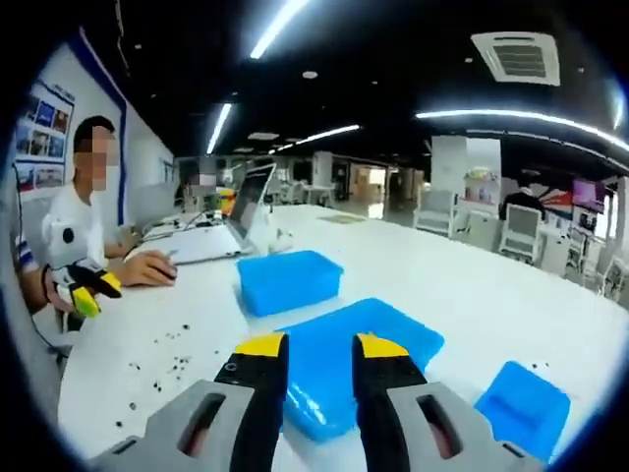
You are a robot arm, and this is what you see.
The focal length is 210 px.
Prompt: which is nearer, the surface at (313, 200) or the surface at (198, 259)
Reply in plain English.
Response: The surface at (198, 259), by the look of it.

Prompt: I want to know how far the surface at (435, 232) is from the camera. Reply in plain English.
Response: The surface at (435, 232) sits about 211 cm away.

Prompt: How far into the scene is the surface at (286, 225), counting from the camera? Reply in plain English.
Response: The depth is 92 cm.

